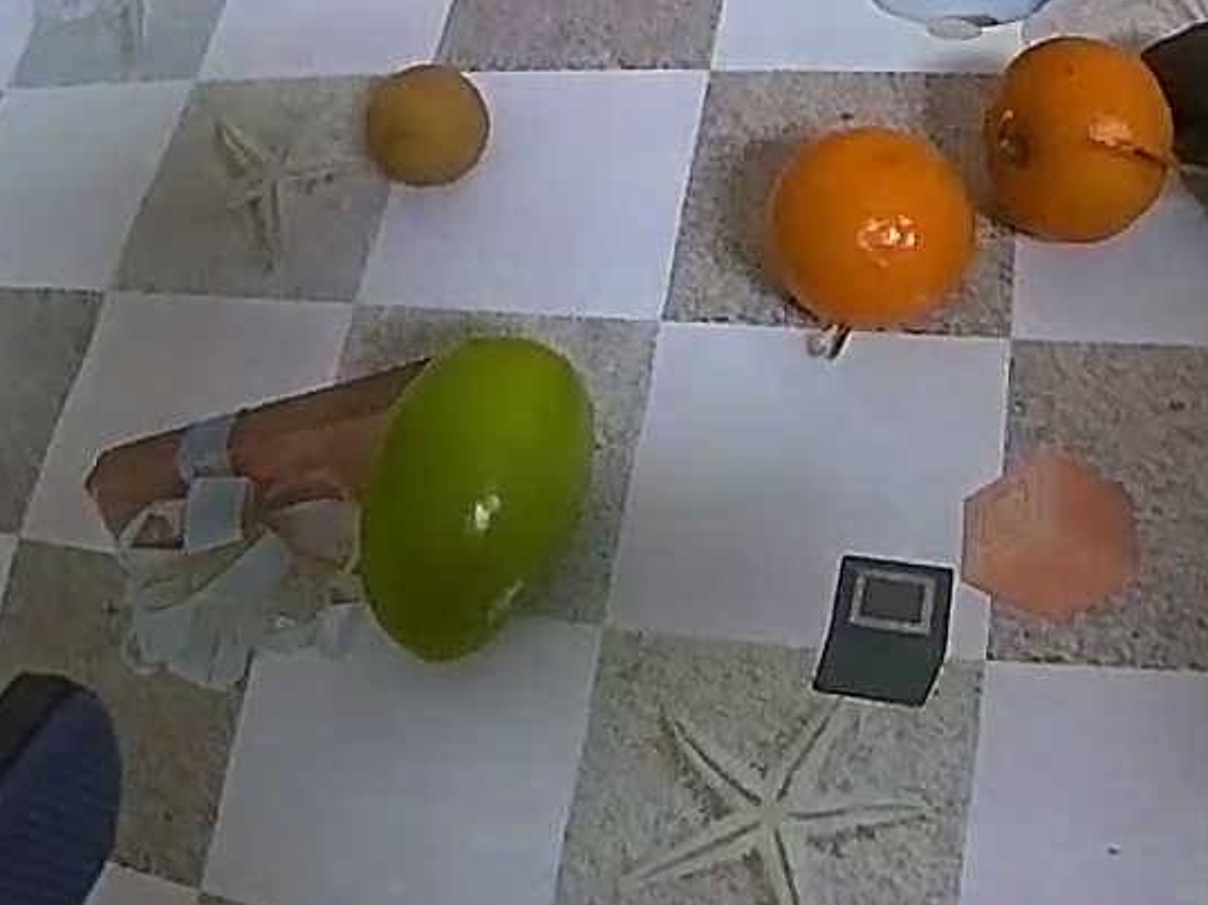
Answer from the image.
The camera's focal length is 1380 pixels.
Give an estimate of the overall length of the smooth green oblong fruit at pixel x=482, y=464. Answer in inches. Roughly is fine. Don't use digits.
two inches
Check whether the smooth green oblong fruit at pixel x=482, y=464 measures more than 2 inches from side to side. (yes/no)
no
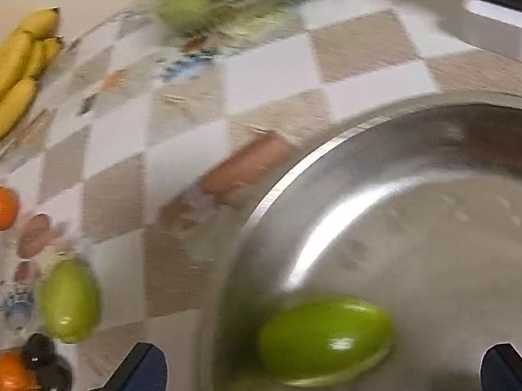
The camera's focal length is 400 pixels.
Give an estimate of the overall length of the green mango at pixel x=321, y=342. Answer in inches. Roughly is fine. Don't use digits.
two inches
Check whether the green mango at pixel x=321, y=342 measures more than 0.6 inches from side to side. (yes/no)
yes
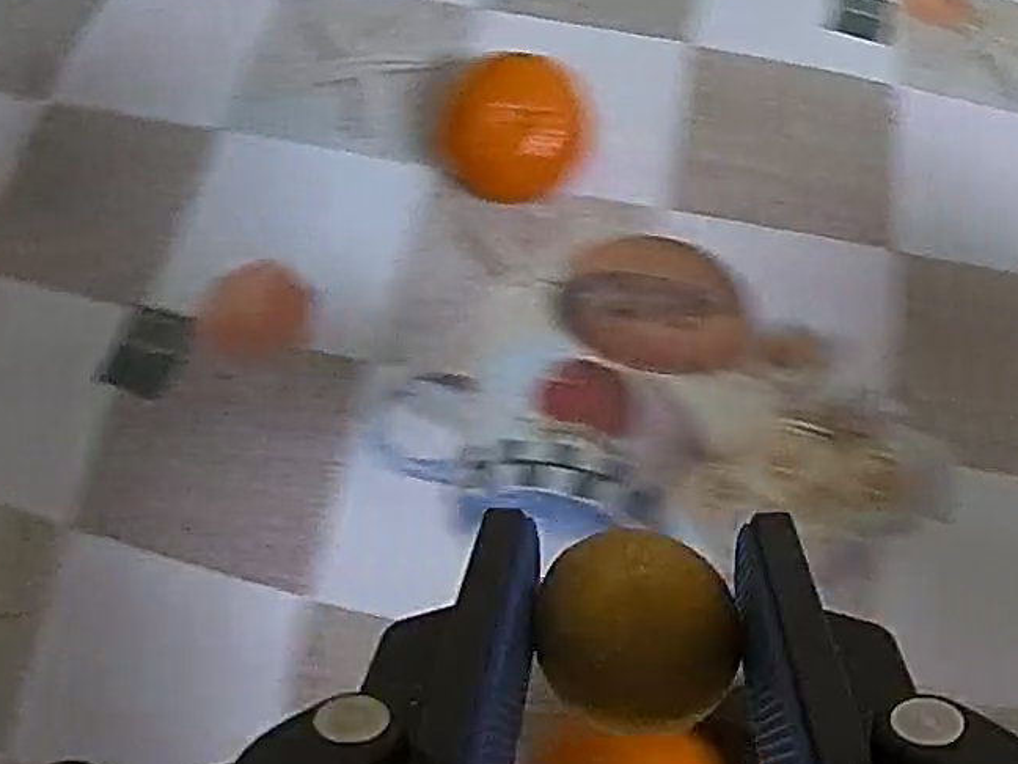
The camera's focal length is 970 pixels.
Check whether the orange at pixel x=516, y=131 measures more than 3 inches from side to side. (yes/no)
no
